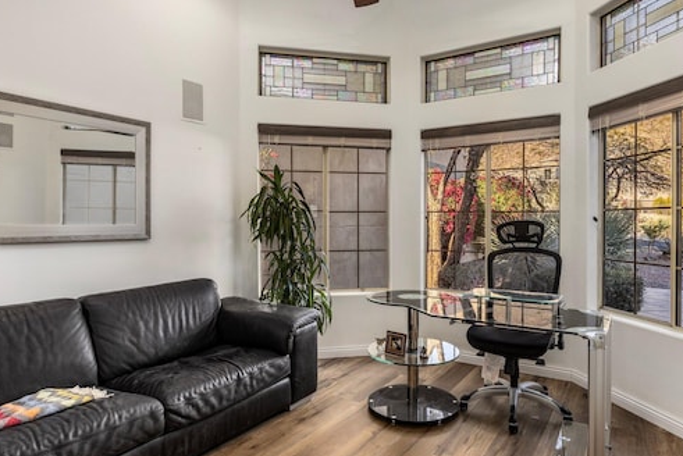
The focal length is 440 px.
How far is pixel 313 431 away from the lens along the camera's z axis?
271 centimetres

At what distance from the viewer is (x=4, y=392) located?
7.05ft

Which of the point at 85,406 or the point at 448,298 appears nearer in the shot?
the point at 85,406

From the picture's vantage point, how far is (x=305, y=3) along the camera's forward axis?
158 inches

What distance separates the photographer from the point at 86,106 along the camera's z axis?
290 cm

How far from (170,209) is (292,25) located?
1.99 m

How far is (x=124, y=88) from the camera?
3102mm

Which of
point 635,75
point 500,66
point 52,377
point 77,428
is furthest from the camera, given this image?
point 500,66

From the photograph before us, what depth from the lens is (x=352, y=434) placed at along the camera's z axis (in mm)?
2660

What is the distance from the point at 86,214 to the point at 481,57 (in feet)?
11.2

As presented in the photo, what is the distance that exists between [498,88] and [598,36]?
2.72 feet

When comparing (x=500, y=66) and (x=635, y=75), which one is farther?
(x=500, y=66)

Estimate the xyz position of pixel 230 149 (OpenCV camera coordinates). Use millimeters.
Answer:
(-959, -683, 3842)

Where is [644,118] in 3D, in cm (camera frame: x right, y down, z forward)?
(202, -73, 283)

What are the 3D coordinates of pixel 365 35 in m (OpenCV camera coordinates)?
(0.23, -1.81, 4.10)

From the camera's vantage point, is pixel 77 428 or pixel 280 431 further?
pixel 280 431

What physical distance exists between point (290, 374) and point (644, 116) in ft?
9.56

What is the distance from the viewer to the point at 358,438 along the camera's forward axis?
8.56ft

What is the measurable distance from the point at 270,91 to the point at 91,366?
2680 millimetres

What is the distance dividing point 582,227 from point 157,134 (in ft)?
10.9

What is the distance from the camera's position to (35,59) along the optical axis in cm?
265

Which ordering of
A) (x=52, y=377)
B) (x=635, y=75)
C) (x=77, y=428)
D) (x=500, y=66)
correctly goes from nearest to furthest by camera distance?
(x=77, y=428) < (x=52, y=377) < (x=635, y=75) < (x=500, y=66)

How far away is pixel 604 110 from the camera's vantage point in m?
3.11
